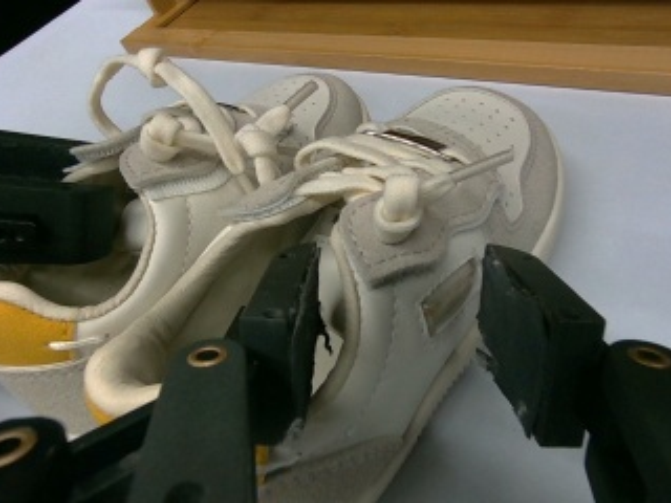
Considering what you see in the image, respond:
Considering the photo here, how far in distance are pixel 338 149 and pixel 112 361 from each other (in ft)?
0.22

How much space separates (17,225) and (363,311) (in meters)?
0.08

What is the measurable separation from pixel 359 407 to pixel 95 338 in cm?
5.9

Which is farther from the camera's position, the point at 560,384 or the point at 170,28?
the point at 170,28

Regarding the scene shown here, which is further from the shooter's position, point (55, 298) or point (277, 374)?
point (55, 298)

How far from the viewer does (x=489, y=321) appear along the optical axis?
0.295 feet

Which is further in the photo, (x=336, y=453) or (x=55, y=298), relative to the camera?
(x=55, y=298)

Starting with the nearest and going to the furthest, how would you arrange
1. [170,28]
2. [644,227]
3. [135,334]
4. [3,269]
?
[135,334] < [3,269] < [644,227] < [170,28]

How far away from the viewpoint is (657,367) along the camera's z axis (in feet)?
0.20

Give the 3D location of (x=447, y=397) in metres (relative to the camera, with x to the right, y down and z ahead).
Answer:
(0.033, 0.043, 0.132)

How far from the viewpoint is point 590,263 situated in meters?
0.14

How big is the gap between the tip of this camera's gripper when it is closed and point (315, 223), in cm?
2.6

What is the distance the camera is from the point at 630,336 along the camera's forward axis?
12.8 centimetres

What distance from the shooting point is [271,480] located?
8.2 cm

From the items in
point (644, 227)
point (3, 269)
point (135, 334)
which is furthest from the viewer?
point (644, 227)

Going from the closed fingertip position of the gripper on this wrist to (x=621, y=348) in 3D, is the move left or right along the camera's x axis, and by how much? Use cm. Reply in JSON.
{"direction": "right", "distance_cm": 2.8}

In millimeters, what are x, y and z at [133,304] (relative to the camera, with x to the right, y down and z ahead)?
(-44, 12, 102)

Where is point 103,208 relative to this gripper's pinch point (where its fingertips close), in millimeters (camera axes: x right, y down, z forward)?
(-73, -19, 5)

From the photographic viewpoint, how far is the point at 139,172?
10.9 cm

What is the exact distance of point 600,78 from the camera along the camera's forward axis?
188mm

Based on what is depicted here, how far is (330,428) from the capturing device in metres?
0.08

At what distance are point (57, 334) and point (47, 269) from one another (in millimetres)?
33

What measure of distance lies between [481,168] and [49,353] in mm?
109

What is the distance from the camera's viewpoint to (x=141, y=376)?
9.1 centimetres

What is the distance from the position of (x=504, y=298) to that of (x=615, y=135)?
132mm

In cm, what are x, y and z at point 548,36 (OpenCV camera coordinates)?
(10.4, -10.5, 21.5)

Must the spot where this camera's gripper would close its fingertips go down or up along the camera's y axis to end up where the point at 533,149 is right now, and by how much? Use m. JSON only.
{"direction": "up", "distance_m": 0.041}
